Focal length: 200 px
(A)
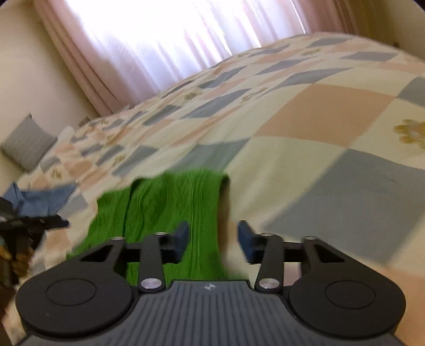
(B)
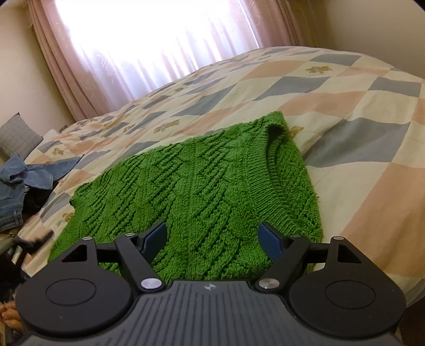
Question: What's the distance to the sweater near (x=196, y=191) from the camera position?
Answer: 234 millimeters

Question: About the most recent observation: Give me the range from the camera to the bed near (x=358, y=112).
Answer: 257 millimeters

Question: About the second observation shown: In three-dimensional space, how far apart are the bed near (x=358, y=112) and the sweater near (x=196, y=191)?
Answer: 303 millimeters

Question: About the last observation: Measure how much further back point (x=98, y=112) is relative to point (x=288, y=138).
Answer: 1677 millimeters

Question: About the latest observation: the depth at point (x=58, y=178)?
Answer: 687 millimeters

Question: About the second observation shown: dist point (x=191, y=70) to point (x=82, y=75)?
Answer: 1240 millimeters

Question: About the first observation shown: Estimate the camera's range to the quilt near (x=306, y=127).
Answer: 234 millimeters

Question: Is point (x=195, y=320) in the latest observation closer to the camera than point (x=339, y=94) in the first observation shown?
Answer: yes

